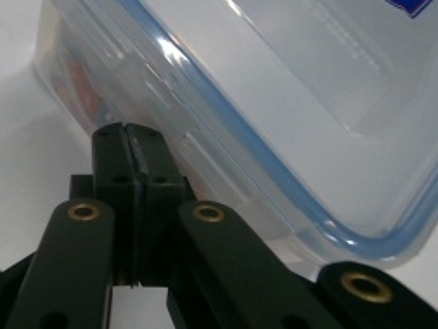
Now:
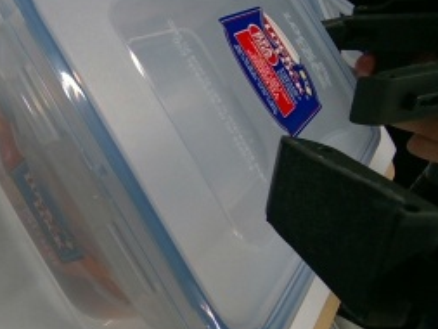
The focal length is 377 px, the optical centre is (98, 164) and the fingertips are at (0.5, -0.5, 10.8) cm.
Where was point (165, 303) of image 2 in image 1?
[264, 208]
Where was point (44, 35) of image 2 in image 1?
out of view
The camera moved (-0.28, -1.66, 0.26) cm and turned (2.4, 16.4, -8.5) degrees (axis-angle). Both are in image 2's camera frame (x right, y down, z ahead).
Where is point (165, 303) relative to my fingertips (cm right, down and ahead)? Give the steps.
In image 1: (264, 208)
Lens distortion: small
Without the rotation = (264, 208) rotated by (-2.4, -16.4, 8.5) degrees = (139, 235)
Parallax in y = 235 - 303 = -68 px
Pixels from centre = 235 - 164 = 71 px
Depth = (focal length * move down - pixels from centre * move ahead) / parallax = (377 * (-1.66) - 71 * 0.26) / (-68) = (-625.82 - 18.46) / (-68) = -644.28 / (-68) = 9.5 cm
Right of the camera = (x - centre x) * depth / focal length = (165 - 98) * 9.5 / 377 = 1.7 cm
Down from the camera = (y - centre y) * depth / focal length = (303 - 164) * 9.5 / 377 = 3.5 cm
From the fingertips = (right, down, depth) - fingertips = (1.7, 3.5, 9.5) - (0.5, -0.5, 10.8) = (1.2, 4.0, -1.3) cm
Is that point where the fingertips would close? no
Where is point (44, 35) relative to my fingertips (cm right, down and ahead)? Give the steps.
In image 1: out of view, so can't triangulate
Depth ~ 8.9 cm
Right of the camera = (x - centre x) * depth / focal length = (44 - 98) * 8.9 / 377 = -1.3 cm
Down from the camera = (y - centre y) * depth / focal length = (35 - 164) * 8.9 / 377 = -3.0 cm
From the fingertips = (right, down, depth) - fingertips = (-1.3, -3.0, 8.9) - (0.5, -0.5, 10.8) = (-1.8, -2.5, -1.9) cm
Is that point where the fingertips would close? no
